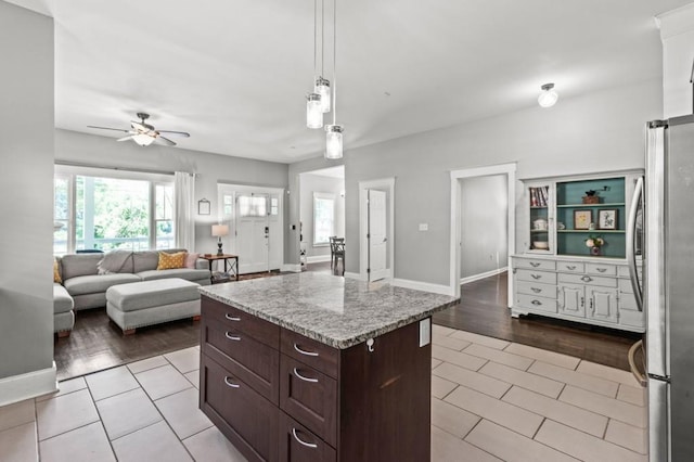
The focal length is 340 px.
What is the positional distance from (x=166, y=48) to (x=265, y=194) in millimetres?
5281

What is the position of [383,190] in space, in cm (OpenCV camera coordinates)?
(75, -84, 689)

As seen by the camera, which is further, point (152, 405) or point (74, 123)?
point (74, 123)

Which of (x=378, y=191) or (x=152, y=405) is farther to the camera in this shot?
(x=378, y=191)

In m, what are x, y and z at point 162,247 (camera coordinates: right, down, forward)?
(-3.63, 0.33, 6.57)

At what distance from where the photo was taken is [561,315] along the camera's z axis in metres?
3.99

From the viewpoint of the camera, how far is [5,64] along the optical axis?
2307 mm

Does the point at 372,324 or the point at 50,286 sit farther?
the point at 50,286

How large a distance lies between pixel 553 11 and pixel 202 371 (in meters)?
3.47

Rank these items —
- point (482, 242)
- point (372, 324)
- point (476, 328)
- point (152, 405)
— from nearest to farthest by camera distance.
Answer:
point (372, 324)
point (152, 405)
point (476, 328)
point (482, 242)

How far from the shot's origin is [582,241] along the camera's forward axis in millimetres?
4227

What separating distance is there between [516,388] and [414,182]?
3.89 meters

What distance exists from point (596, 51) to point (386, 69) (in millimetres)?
1895

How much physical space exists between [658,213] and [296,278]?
6.60 feet

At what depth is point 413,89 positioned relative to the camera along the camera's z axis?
3.88 metres

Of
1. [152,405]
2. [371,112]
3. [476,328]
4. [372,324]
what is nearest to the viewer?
[372,324]

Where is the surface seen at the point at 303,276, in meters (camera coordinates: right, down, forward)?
(-0.33, 0.34, 2.55)

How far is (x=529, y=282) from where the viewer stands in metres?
4.22

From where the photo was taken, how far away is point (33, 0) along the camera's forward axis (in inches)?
91.9

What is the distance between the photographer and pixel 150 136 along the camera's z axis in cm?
450

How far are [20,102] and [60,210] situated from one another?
3969 mm

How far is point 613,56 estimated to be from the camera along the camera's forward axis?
123 inches

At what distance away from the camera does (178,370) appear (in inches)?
112
